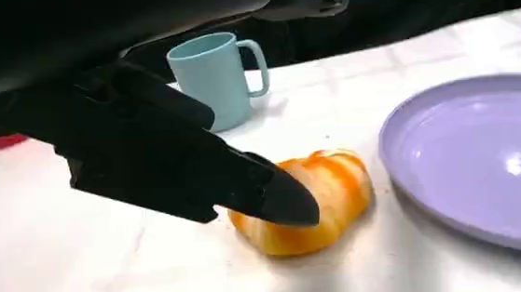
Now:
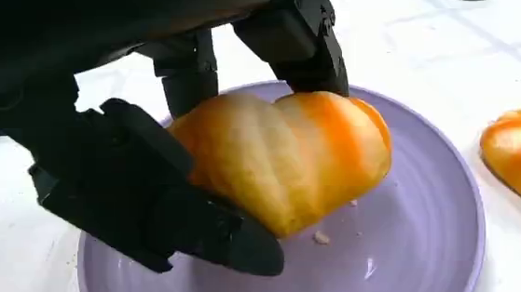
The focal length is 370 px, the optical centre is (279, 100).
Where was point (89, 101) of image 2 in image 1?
[310, 101]
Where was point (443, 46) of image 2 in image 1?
out of view
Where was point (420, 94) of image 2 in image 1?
out of view
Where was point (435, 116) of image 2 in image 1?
out of view
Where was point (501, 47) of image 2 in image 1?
out of view
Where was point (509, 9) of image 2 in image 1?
out of view
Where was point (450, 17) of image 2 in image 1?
out of view
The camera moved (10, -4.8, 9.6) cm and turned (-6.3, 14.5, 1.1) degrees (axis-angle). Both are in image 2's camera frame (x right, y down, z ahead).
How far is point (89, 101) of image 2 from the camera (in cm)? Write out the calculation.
Match in image 1: (310, 101)
Lens distortion: small
Corrected for the turn = (310, 101) rotated by (6.3, -14.5, -1.1) degrees = (215, 60)
Parallax in x = 215 - 89 = 126 px
Pixels from centre = 215 - 279 = -64 px
Depth = (focal length × move right - pixels from centre × move ahead) / parallax = (370 × 10 - (-64) × 9.6) / 126 = (3700 - (-614.4)) / 126 = 4314.4 / 126 = 34.2 cm
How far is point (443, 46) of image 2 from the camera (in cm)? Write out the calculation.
Match in image 1: out of view, so can't triangulate
Estimated depth ≈ 35.0 cm
